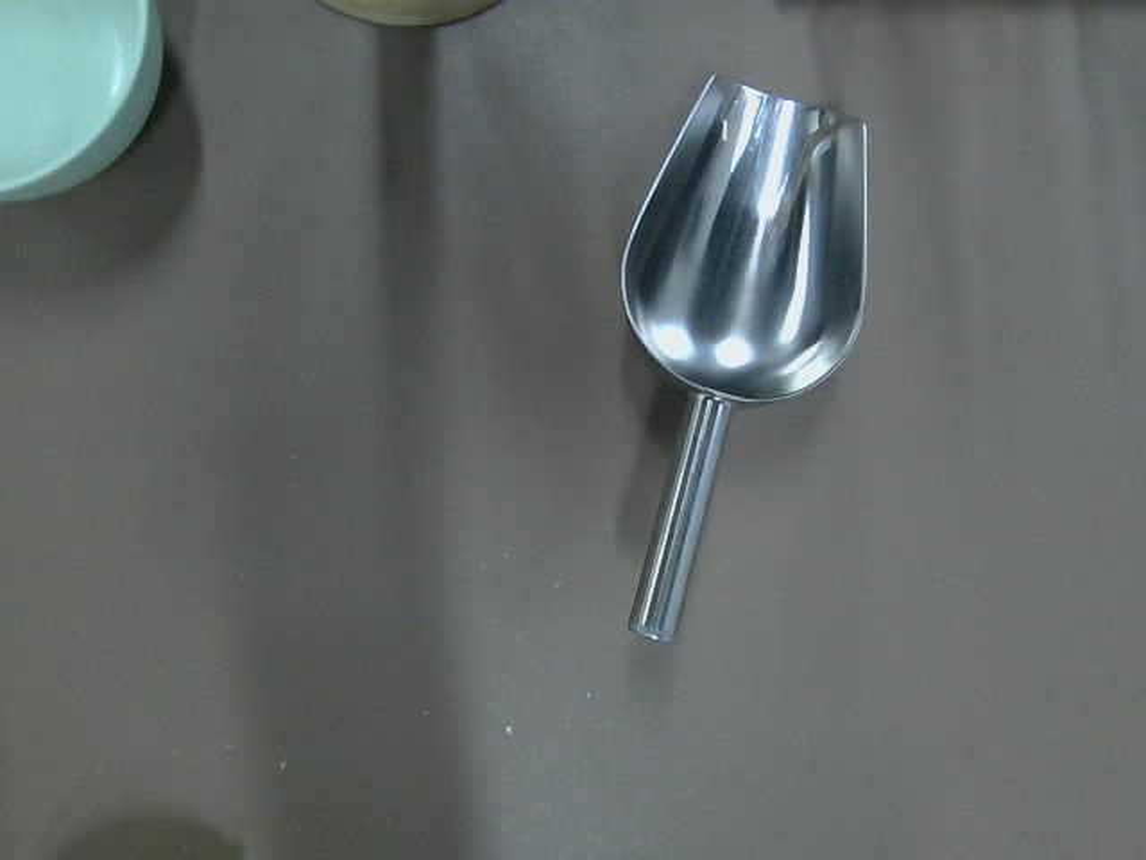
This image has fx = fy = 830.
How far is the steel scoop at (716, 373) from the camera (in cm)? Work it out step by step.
True span ≈ 23.7 cm
Opposite edges: (638, 634), (798, 102)
Span in the image = √((798 − 638)² + (634 − 102)²) = 556 px
Distance from the camera = focal length × true span ÷ span in the image = 830 × 23.7 ÷ 556 = 35.4 cm
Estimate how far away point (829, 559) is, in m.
0.368
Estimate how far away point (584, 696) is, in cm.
36.2
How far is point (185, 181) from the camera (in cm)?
36.0
